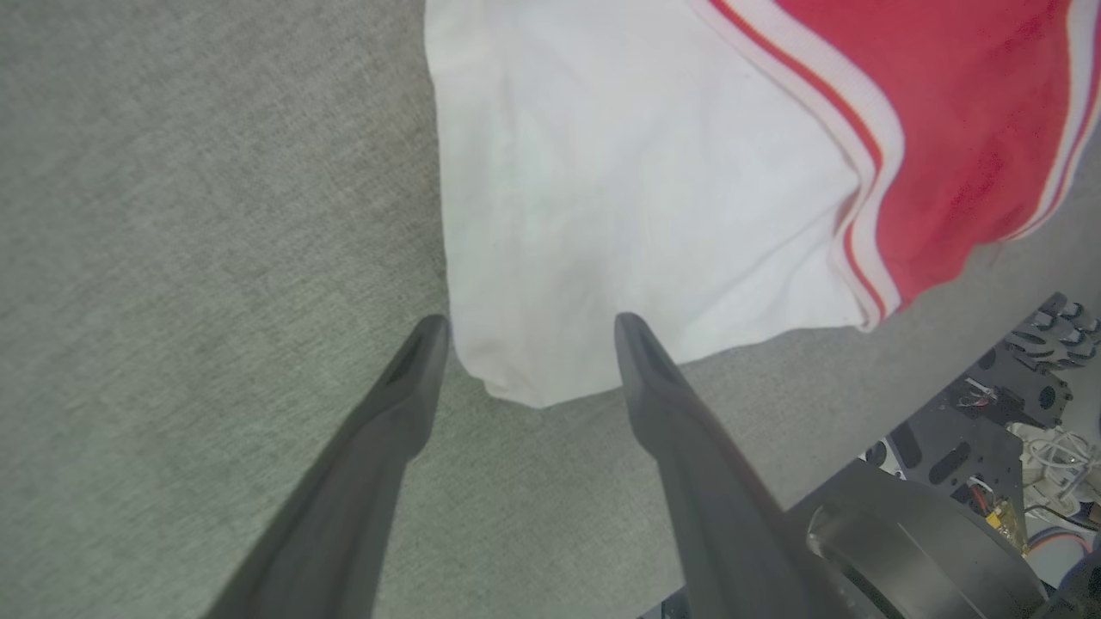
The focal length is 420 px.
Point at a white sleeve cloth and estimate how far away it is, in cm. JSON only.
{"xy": [648, 181], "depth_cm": 11.9}
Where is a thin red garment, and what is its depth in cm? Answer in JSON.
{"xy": [946, 84], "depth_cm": 13.0}
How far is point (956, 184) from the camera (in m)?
0.136
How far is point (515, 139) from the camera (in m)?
0.112
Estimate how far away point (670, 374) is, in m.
0.083
